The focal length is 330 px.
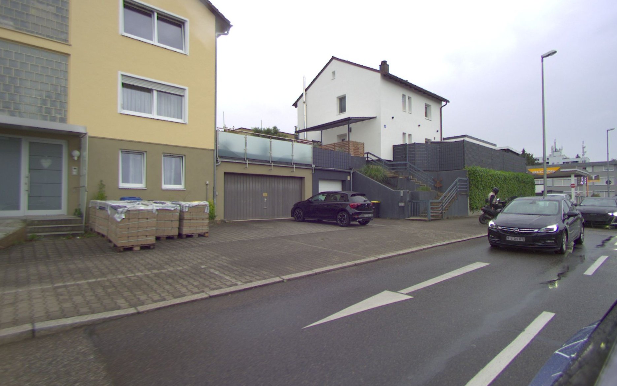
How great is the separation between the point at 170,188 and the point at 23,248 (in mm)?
5999

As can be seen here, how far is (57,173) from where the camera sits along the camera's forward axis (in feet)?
34.6

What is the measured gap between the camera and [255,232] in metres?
10.8

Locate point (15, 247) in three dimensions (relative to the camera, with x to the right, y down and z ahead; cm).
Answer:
(-647, 116, 714)

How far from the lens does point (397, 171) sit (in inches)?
858

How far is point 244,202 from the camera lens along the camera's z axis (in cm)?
1570

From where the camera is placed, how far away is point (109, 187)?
37.6 ft

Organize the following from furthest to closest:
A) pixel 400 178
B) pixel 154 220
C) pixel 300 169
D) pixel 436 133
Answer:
pixel 436 133 → pixel 400 178 → pixel 300 169 → pixel 154 220

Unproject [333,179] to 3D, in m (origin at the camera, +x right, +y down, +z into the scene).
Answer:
(1.54, -0.77, 20.07)

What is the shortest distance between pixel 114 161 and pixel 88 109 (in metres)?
1.87

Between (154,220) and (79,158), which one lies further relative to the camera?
(79,158)

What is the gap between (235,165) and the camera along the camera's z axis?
1504cm

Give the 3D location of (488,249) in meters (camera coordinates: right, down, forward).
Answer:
(4.83, 1.46, 8.93)

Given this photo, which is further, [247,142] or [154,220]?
[247,142]

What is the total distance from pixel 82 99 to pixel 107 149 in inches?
68.0

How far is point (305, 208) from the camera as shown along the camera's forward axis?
14.9 m

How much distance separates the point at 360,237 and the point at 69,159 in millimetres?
9875

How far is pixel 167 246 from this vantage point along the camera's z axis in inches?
321

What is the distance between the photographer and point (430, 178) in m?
21.9

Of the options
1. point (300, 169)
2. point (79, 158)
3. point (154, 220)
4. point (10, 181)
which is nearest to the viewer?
point (154, 220)

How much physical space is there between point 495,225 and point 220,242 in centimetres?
765

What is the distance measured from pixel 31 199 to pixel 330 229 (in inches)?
383

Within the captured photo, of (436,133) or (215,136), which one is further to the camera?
(436,133)
